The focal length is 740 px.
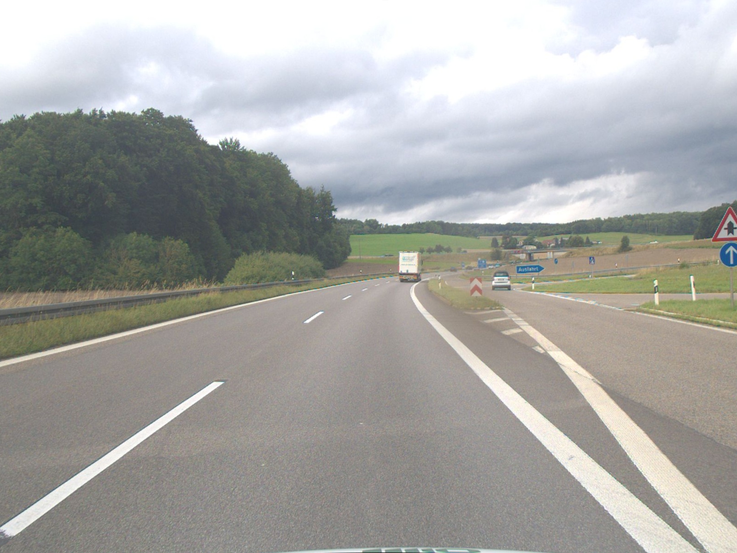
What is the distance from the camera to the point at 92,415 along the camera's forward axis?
7.93 m

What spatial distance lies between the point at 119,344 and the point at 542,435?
36.0 feet

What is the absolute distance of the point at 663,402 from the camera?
28.7 feet

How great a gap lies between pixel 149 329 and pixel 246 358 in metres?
7.18

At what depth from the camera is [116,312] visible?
18598 mm

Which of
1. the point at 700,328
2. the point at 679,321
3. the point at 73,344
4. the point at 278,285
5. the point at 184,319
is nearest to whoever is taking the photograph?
the point at 73,344

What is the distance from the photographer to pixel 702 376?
10.9 metres

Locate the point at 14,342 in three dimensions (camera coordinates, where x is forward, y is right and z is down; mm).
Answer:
(13314, -6271, 1116)

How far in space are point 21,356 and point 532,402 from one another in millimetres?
9205

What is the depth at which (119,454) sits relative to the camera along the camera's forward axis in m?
6.29

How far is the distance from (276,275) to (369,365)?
4470 centimetres

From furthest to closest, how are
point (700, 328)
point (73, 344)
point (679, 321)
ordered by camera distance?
point (679, 321), point (700, 328), point (73, 344)

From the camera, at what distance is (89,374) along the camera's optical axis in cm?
1089

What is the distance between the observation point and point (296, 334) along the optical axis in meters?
18.2

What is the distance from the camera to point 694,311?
23.4 metres

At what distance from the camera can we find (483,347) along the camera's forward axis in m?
15.1

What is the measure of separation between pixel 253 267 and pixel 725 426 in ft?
166

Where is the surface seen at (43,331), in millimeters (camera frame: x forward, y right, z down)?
(14601, -6320, 1018)

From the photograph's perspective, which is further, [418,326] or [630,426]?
[418,326]

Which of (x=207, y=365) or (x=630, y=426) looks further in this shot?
(x=207, y=365)

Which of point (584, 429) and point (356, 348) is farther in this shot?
point (356, 348)

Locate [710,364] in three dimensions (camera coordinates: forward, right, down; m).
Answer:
(12.15, 5.63, 1.38)

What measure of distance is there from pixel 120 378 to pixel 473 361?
19.0 ft
